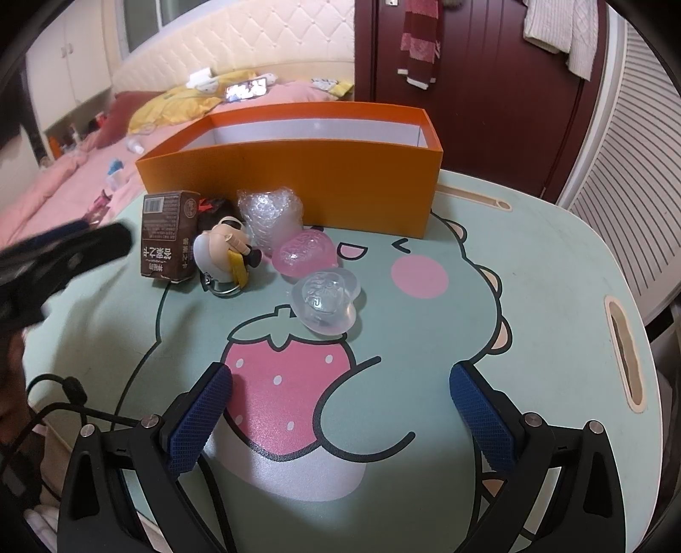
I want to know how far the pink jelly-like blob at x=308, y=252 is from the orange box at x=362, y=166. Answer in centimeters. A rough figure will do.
6
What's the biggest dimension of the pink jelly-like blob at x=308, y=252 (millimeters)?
37
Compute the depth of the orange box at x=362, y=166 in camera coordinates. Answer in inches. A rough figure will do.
6
